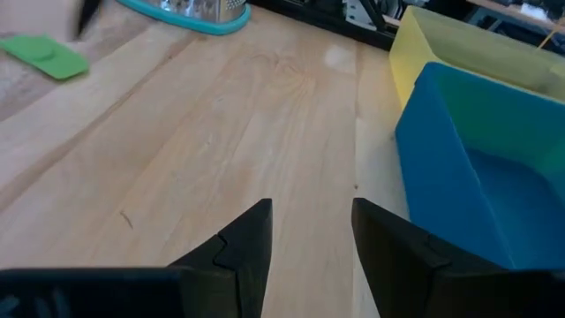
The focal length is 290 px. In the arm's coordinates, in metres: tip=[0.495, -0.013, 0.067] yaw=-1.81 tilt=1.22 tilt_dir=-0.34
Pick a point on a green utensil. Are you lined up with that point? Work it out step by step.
Green utensil: pixel (38, 49)
Spot straight below the gripper: (271, 286)
Error right in the image ~ -0.195 m
Error up in the image ~ 0.153 m
Image right, in the arm's axes = (cos(yaw), sin(yaw)) = (cos(-1.81), sin(-1.81)) = (-0.237, -0.972)
Image up, in the arm's axes = (-sin(yaw), cos(yaw)) = (0.972, -0.237)
Move = error right * image right + error up * image up = -0.195 * (-0.237, -0.972) + 0.153 * (0.972, -0.237) = (0.195, 0.153) m
New position = tip + move = (0.495, -0.013) + (0.195, 0.153) = (0.690, 0.140) m
Length of the move = sqrt(0.195**2 + 0.153**2) = 0.248 m
Lined up (within 0.02 m)? 0.248 >= 0.02, so no
